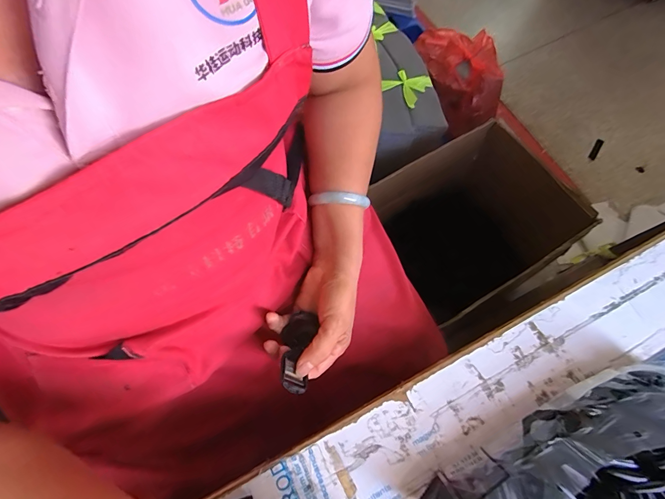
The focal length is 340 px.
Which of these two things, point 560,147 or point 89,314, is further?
point 560,147

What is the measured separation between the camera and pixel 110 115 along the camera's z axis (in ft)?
0.587

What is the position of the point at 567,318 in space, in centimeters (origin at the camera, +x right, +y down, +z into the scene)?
(24.7, 7.2, 35.9)

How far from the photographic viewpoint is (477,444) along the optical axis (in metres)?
0.322

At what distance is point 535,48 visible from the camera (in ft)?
4.793

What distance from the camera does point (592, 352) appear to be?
34.7 centimetres

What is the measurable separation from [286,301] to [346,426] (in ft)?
0.466

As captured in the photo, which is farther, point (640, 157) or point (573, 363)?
point (640, 157)

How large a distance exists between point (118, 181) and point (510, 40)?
1.856m

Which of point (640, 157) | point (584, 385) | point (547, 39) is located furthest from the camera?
point (547, 39)

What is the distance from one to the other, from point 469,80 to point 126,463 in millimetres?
1161

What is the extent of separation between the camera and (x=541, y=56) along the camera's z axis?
4.697ft

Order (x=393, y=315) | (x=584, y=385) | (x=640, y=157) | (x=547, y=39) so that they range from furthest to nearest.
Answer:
(x=547, y=39), (x=640, y=157), (x=393, y=315), (x=584, y=385)

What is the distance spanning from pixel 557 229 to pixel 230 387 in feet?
2.665

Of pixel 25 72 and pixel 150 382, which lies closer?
pixel 25 72

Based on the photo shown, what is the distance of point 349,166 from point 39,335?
1.034ft

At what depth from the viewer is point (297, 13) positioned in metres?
0.209

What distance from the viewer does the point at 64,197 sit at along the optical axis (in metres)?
0.175

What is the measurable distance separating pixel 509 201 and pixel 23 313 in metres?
0.985

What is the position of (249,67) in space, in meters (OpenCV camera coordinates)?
(-0.051, -0.111, 0.208)

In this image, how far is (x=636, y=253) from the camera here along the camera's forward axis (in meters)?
0.380

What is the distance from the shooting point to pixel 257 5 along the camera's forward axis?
7.54 inches

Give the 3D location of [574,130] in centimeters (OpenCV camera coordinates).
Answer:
(95.2, -46.8, 134.6)
